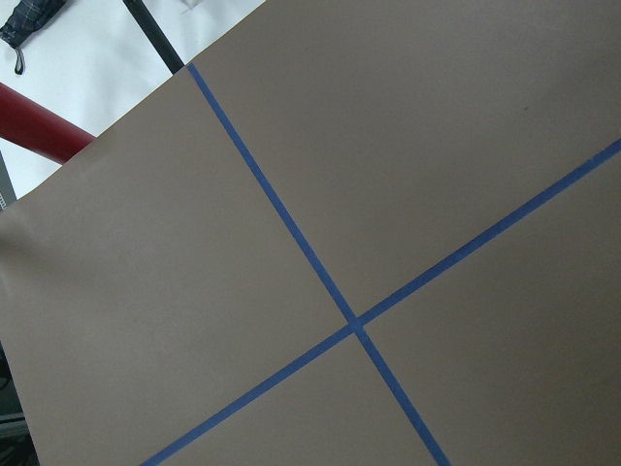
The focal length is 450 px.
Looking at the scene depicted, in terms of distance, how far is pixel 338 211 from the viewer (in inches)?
18.74

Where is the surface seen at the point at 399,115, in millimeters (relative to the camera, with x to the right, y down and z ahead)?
(94, -128, 479)

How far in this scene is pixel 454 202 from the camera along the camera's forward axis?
44.1cm

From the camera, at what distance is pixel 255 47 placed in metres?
0.555

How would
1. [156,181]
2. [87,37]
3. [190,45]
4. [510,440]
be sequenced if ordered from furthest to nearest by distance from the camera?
[87,37], [190,45], [156,181], [510,440]

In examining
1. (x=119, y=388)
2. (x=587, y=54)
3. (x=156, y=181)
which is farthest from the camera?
(x=156, y=181)

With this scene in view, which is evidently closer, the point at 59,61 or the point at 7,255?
the point at 7,255

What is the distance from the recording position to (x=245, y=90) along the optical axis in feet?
1.790

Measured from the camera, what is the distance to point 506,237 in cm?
42.0

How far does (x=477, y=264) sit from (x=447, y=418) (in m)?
0.142

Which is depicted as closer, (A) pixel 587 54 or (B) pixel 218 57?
(A) pixel 587 54

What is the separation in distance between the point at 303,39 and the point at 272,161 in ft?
0.509

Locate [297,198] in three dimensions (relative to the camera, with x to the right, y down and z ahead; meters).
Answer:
(-0.015, -0.041, 0.493)

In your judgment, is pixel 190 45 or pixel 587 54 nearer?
pixel 587 54

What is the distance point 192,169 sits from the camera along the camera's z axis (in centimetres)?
54.4

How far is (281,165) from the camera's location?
508 mm

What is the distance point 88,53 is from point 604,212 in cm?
81.6

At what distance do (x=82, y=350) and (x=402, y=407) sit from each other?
374mm

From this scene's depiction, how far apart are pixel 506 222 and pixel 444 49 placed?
19.9 centimetres

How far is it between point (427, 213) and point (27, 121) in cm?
50.6

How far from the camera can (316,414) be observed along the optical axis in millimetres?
437

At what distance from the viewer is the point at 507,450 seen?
38.2 cm

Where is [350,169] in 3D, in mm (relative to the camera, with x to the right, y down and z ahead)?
(42, -71, 482)
